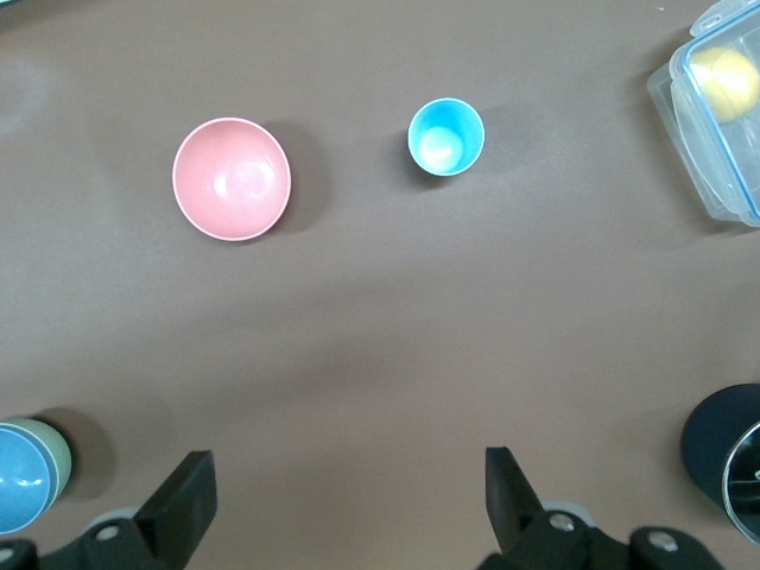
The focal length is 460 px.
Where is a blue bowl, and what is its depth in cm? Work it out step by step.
Location: (447, 131)
Edge pixels: (446, 97), (446, 175)
Size in pixels = 175 - 97 = 78 px
True size ≈ 8.6 cm
Distance = focal length · true size / size in pixels = 460 · 8.6 / 78 = 50.7 cm
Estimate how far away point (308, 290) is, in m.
0.57
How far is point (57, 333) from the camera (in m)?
0.61
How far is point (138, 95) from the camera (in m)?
0.55
